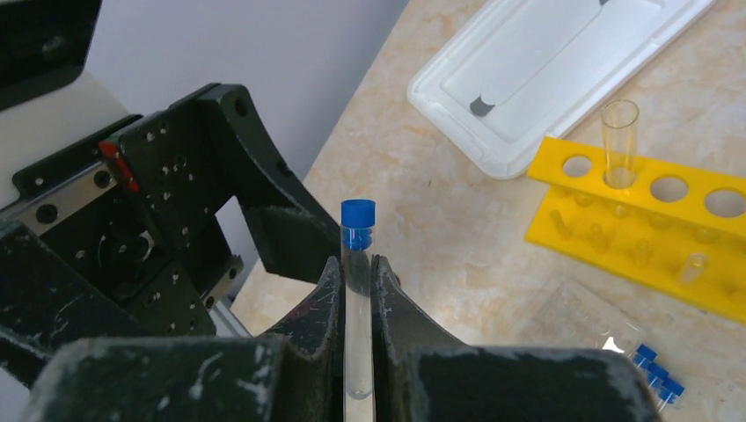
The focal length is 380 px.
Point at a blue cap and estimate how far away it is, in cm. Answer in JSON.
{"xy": [358, 208], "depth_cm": 13.7}
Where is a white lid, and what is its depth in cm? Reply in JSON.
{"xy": [542, 54], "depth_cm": 45.3}
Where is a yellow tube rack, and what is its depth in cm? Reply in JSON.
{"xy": [669, 242], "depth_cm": 32.0}
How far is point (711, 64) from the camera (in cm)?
35.9
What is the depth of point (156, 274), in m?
0.149
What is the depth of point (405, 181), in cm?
50.3
